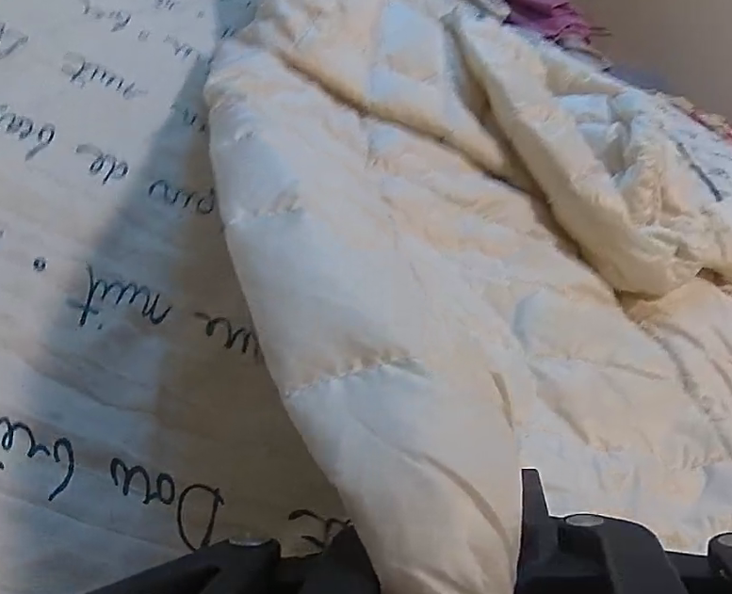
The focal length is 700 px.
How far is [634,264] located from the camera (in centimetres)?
40.1

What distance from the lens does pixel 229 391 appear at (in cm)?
21.3

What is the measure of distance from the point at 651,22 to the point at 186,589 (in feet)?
8.336

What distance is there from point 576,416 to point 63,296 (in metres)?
0.204

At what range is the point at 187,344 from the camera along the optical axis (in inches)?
8.60

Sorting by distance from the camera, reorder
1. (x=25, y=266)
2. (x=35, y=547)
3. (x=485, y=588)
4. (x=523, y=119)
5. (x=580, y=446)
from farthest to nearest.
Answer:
(x=523, y=119) > (x=580, y=446) > (x=25, y=266) > (x=35, y=547) > (x=485, y=588)

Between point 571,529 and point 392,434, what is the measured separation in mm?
31

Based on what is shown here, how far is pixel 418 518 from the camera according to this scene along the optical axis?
9.4 centimetres

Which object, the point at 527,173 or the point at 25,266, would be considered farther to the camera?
the point at 527,173

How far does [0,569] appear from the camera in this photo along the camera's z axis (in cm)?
13.8

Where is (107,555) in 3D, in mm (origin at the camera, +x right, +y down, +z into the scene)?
(-65, 61, 155)

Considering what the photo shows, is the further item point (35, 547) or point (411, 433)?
point (35, 547)

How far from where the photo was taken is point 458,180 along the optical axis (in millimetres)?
392

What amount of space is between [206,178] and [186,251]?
5.1cm

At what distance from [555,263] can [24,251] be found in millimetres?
276

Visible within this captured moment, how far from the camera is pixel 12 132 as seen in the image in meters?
0.244

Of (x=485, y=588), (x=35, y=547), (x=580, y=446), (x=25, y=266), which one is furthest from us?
(x=580, y=446)

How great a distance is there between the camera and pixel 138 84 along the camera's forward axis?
1.038 feet

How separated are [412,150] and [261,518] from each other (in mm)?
255

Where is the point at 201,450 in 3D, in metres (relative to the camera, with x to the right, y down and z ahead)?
(-0.047, 0.042, 0.192)

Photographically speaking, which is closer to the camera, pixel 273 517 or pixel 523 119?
pixel 273 517

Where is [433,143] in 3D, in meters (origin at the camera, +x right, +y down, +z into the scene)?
(0.039, -0.091, 0.409)

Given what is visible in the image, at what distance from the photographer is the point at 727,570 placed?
0.079m
